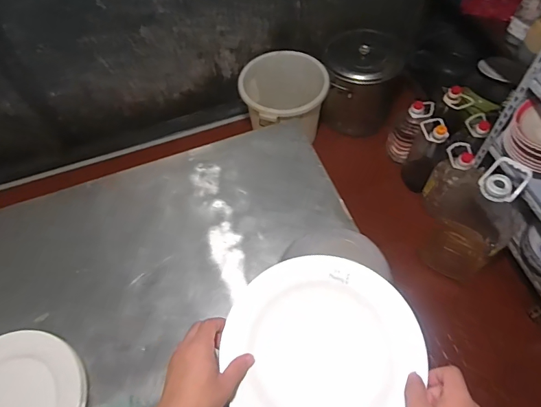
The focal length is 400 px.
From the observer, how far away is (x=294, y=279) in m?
0.604

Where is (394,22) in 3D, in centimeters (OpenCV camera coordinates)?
(59.5, -86.8, 193.1)

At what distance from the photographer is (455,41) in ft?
6.319

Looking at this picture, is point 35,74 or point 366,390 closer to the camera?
point 366,390

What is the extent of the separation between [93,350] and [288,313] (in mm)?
412

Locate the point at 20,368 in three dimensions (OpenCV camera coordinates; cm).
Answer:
(-44.8, 29.6, 71.7)

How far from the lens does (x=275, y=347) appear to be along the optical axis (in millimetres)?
569

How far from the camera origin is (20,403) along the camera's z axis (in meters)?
0.688

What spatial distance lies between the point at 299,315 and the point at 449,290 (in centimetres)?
137.9

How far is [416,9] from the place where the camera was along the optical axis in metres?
1.891

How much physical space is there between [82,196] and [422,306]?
1480 millimetres

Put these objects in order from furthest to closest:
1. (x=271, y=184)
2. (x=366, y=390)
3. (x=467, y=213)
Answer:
(x=467, y=213)
(x=271, y=184)
(x=366, y=390)

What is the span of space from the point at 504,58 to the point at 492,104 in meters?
0.215

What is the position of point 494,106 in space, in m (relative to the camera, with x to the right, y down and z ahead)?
(1.076, -0.465, 1.924)

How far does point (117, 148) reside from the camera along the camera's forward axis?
7.049ft

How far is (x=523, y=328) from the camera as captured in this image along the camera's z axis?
1543 millimetres

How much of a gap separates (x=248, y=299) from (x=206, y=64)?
5.107 ft

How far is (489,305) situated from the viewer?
1.631 meters

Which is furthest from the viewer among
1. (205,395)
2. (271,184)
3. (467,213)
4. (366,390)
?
(467,213)

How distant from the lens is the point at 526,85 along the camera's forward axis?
4.180ft

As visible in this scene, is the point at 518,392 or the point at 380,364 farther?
the point at 518,392

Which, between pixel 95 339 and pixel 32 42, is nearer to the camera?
pixel 95 339

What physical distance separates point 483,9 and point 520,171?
79.2cm
